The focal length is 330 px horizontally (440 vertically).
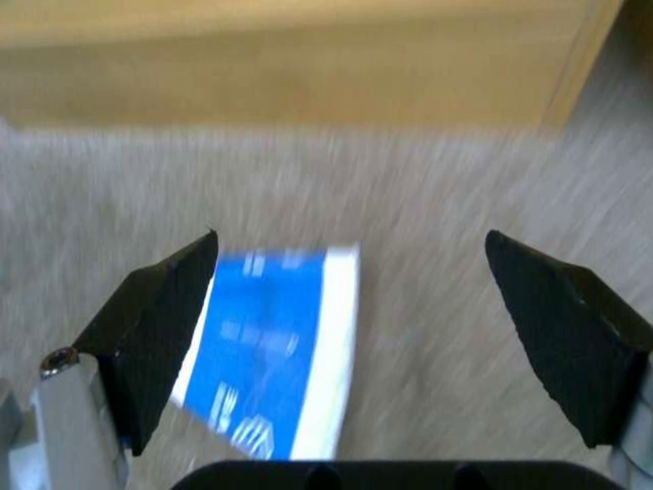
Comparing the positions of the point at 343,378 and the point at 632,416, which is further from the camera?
the point at 343,378

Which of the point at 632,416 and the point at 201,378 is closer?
the point at 632,416

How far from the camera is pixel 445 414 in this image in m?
0.22

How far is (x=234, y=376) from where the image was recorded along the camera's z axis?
23.2 cm

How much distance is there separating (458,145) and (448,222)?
0.06 meters

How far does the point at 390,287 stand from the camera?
0.25 m

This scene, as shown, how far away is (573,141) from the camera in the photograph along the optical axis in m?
0.26

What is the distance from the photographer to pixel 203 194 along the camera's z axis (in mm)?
318

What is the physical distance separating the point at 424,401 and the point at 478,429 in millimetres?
35

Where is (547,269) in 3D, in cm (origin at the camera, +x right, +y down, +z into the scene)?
(6.2, 0.6, 9.3)

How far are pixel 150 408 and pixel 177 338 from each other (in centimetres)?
1.7

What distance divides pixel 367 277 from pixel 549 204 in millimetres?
144

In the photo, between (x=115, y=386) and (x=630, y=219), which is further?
(x=630, y=219)

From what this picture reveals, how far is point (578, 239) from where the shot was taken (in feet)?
0.77

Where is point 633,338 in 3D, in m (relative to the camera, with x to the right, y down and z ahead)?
(0.067, 0.016, 0.071)

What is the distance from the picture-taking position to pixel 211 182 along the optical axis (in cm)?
32.1

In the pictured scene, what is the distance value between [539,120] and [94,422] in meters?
0.32

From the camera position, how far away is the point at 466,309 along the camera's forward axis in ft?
0.77

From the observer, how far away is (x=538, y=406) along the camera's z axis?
207mm

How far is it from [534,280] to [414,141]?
209 millimetres

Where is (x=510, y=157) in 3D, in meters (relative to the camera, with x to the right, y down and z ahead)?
(0.150, -0.052, 0.268)
